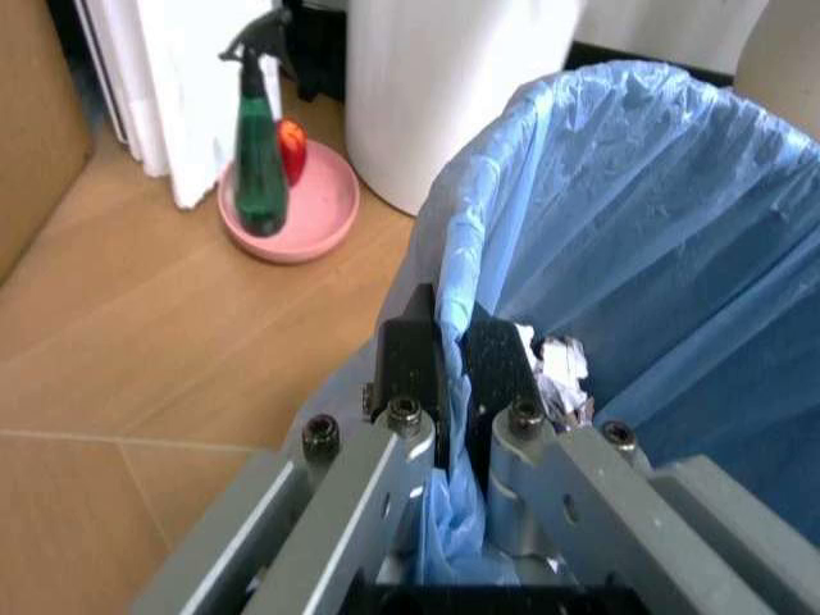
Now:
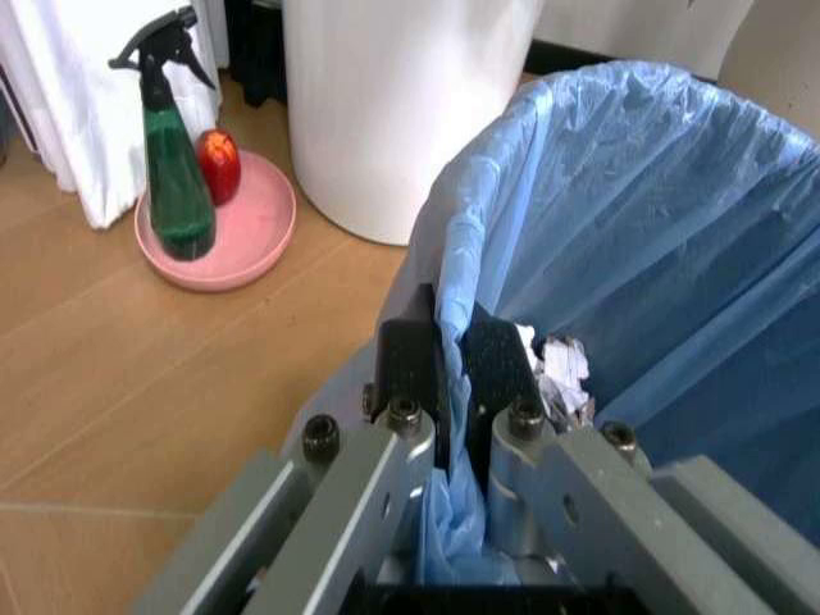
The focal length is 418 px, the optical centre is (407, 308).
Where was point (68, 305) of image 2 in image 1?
[165, 275]
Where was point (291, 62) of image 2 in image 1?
[357, 57]
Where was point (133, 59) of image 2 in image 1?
[238, 52]
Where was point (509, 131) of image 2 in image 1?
moved
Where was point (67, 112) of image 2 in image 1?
[170, 101]
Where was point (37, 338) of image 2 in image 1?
[143, 303]
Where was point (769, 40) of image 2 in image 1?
[786, 35]
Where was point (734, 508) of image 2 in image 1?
on the gripper
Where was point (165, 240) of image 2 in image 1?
[246, 217]
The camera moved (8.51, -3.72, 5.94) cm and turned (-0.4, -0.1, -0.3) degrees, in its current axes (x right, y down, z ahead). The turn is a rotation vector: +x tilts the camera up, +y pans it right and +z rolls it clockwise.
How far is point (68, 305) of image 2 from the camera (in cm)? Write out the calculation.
Match in image 1: (165, 275)
Lens distortion: small
Corrected for the turn = (165, 275) rotated by (0.4, 0.1, 0.3) degrees = (166, 271)
Shift in x = 166 - 68 = 98 px
Pixels from centre = 166 - 407 = -241 px
Depth = (focal length * move right - pixels from centre * move ahead) / shift = (418 * 8.51 - (-241) * 5.94) / 98 = (3557.18 - (-1431.54)) / 98 = 4988.72 / 98 = 50.9 cm
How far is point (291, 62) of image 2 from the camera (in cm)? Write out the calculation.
Match in image 1: (357, 57)
Lens distortion: small, but non-square pixels can throw off triangulation
Estimated depth: about 57.3 cm
